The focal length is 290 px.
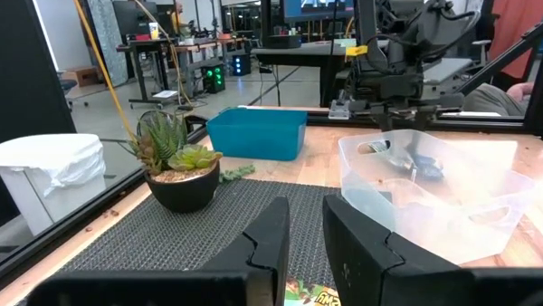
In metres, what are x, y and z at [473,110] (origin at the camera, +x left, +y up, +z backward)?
(-0.822, 0.171, -1.168)

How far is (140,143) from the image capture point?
396mm

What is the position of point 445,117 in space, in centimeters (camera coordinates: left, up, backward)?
(-42.4, 8.7, -70.3)

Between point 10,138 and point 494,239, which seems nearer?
point 494,239

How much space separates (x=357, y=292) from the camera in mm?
72

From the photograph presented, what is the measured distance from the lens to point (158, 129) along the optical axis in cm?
40.2

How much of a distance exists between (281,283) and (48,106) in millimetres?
2521

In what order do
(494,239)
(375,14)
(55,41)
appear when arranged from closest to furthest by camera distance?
(494,239) → (375,14) → (55,41)

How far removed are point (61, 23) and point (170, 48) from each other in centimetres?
199.7

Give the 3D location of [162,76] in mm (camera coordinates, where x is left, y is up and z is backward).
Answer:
(1594, 1118, -4295)

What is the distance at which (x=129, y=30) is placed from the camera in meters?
3.625

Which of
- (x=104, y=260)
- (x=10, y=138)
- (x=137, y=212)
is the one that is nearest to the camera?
(x=104, y=260)

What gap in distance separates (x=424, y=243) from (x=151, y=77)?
486.1 centimetres

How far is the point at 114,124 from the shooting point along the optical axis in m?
3.534

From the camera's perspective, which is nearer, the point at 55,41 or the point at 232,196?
the point at 232,196

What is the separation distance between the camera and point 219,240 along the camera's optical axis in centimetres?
35.5

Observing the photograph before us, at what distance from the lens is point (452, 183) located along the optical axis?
0.396 meters

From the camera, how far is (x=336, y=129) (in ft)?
2.309

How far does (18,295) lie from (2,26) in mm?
2201

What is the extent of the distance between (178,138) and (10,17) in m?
2.184

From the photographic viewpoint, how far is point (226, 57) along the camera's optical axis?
4822 millimetres

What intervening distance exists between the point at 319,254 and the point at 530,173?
0.408m

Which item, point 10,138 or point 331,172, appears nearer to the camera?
point 331,172
